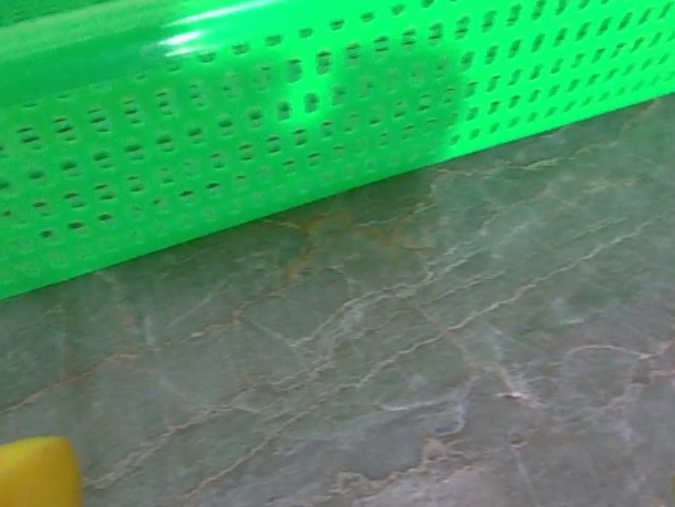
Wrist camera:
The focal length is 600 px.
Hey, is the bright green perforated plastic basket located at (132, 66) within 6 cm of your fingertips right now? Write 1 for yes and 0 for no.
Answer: 0
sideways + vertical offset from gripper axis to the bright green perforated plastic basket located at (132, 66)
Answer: 4.3 cm left, 5.4 cm up
